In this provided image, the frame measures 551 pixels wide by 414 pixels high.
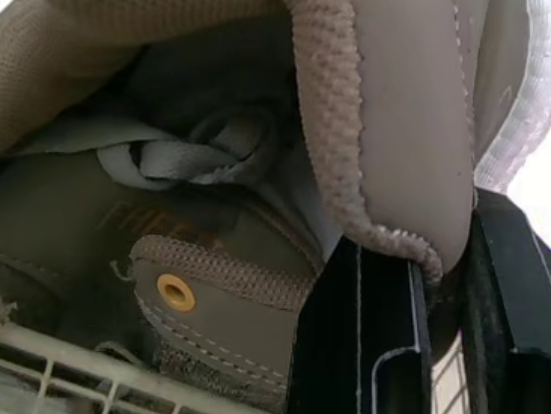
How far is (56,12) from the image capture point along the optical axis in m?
0.074

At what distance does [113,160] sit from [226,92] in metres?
0.024

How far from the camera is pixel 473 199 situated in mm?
75

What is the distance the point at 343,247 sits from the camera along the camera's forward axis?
7.0cm

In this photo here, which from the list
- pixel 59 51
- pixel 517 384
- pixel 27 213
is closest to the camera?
pixel 517 384

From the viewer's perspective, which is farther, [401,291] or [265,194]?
[265,194]

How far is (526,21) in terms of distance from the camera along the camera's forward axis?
4.16 inches

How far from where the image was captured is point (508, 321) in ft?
0.202

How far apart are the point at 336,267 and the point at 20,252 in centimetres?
7.6

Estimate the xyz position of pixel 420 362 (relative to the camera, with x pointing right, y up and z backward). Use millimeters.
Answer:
(15, -16, -61)

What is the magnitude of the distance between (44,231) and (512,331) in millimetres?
91

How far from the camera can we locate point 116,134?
4.26 inches

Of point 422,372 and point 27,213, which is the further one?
point 27,213

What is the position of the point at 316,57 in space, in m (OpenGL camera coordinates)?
(0.004, 0.016, -0.063)

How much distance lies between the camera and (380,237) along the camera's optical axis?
65 millimetres

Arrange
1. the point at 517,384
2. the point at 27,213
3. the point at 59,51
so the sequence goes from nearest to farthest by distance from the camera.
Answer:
the point at 517,384, the point at 59,51, the point at 27,213

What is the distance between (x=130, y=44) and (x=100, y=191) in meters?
0.044

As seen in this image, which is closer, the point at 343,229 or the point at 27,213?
the point at 343,229

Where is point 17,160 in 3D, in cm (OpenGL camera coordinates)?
(-4.7, 0.9, -11.5)

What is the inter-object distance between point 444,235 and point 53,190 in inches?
3.05

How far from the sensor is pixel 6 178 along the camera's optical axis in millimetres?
116

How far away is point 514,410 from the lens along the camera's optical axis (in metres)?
0.063
